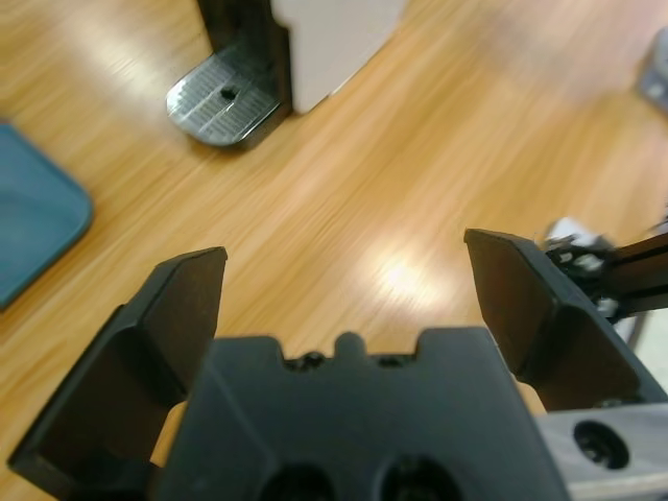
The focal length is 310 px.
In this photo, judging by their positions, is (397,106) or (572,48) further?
(572,48)

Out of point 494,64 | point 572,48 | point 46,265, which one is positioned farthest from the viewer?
point 572,48

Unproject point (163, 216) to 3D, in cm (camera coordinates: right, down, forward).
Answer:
(-15.6, -4.8, 27.3)

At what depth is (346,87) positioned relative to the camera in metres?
0.337

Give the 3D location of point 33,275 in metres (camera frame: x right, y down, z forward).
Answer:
(-0.242, 0.003, 0.240)

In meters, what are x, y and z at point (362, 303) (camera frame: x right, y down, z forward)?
(0.020, 0.029, 0.277)

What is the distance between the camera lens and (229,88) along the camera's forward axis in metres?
0.287

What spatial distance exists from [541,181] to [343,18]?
259mm

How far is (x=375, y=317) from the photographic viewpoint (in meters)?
0.275

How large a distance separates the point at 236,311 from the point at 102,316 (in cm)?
10.2

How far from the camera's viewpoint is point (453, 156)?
0.332 m

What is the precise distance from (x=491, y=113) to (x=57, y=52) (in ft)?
1.527

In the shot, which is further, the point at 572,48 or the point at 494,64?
the point at 572,48

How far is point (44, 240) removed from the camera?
25.2cm

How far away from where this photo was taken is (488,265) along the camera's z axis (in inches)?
4.12

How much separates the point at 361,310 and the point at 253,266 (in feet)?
0.339

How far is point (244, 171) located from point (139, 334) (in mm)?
252

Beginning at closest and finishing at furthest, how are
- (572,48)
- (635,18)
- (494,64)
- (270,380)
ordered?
1. (270,380)
2. (494,64)
3. (572,48)
4. (635,18)

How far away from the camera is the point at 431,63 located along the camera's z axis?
363 mm

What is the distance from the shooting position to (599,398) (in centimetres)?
6.5

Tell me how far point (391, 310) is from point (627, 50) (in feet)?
1.751

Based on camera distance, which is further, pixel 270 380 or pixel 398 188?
pixel 398 188

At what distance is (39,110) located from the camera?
0.926 feet
